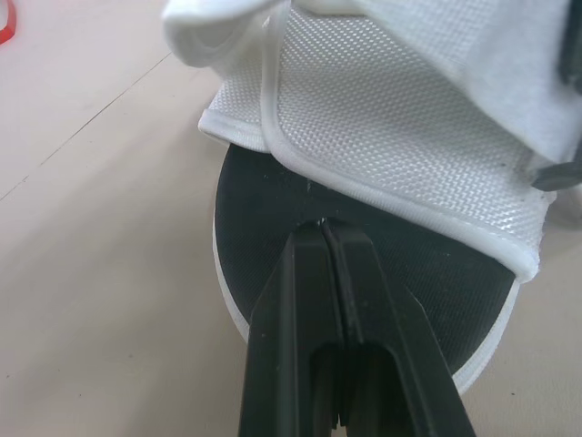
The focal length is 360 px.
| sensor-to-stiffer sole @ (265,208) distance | 11 centimeters |
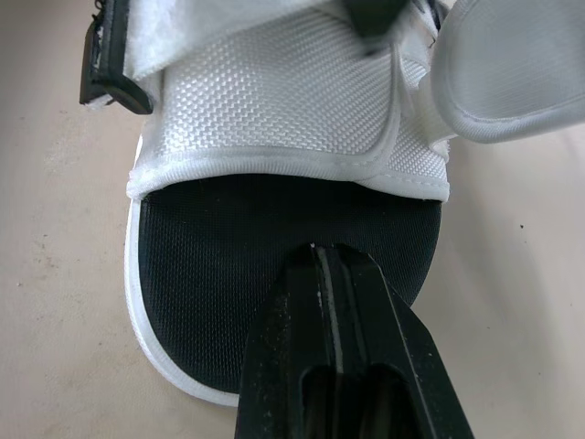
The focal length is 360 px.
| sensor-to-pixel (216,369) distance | 9 centimeters |
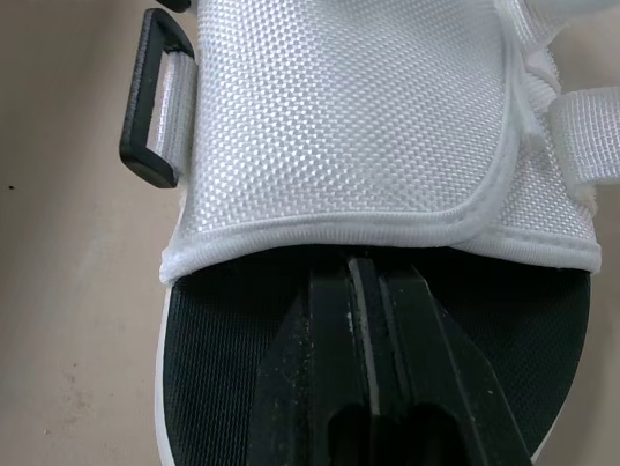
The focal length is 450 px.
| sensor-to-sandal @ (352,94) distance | 9 centimeters |
